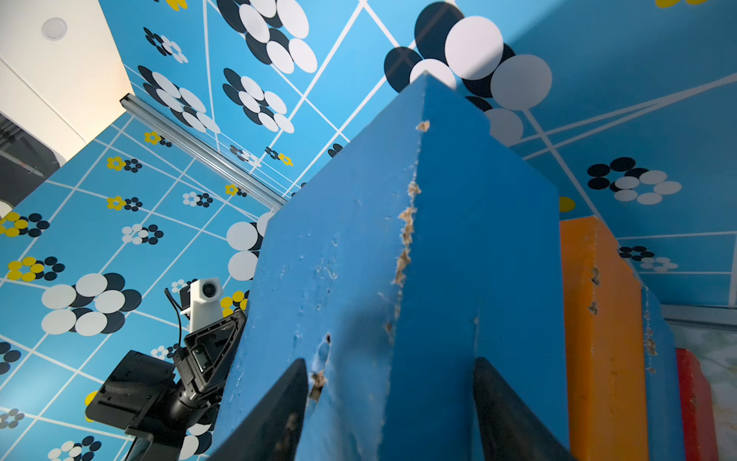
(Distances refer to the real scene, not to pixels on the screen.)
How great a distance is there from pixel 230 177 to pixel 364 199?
2.416 ft

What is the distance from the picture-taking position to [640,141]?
0.240 meters

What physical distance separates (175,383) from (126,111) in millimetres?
615

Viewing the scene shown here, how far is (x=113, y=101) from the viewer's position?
0.575 meters

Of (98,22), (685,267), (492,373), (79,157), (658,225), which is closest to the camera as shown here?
(492,373)

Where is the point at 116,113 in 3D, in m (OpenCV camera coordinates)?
(-0.623, -0.244, 0.600)

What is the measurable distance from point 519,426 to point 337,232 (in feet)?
0.320

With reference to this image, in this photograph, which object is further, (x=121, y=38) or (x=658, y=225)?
(x=121, y=38)

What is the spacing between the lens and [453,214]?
98mm

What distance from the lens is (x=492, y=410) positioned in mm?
77

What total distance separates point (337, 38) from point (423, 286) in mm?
305

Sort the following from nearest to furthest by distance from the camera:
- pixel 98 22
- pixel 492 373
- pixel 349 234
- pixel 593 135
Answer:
pixel 492 373, pixel 349 234, pixel 593 135, pixel 98 22

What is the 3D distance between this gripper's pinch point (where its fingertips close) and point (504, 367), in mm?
48

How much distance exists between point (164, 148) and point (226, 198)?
0.174 meters

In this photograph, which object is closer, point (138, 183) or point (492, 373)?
point (492, 373)

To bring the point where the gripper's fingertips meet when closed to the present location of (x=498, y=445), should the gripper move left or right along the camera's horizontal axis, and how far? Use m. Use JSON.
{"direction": "right", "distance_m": 0.033}

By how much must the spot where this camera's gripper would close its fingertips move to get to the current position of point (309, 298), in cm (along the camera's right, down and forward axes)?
(-4.0, -1.5, 4.2)

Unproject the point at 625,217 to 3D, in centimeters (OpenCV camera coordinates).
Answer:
(29.9, -0.9, 31.7)

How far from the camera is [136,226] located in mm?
609

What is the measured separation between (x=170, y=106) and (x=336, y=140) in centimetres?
44.5

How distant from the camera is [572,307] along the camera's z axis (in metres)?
0.174

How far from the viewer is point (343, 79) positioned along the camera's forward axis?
332 mm

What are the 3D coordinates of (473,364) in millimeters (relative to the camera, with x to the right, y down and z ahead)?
(32, 45, 90)

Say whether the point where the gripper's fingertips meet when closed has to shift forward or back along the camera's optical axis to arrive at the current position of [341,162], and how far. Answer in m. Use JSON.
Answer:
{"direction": "forward", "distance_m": 0.058}

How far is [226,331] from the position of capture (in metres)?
0.336

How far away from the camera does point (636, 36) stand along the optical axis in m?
0.183

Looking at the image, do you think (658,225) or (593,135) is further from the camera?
(658,225)
